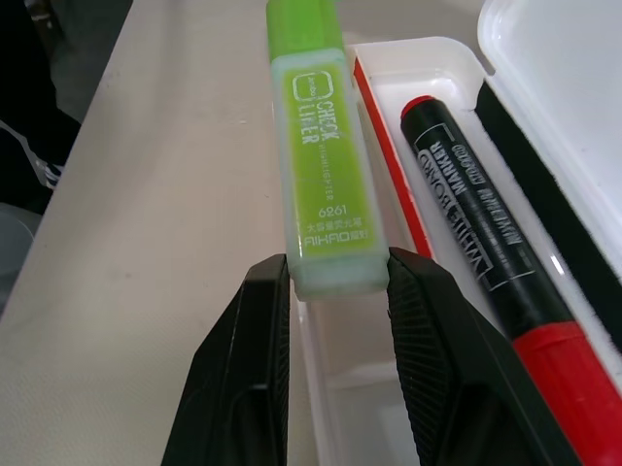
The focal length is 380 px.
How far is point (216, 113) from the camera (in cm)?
16.2
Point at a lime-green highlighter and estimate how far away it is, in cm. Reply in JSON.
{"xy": [337, 251], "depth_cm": 8.7}
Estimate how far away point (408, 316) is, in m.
0.076
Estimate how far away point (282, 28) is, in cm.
11.8
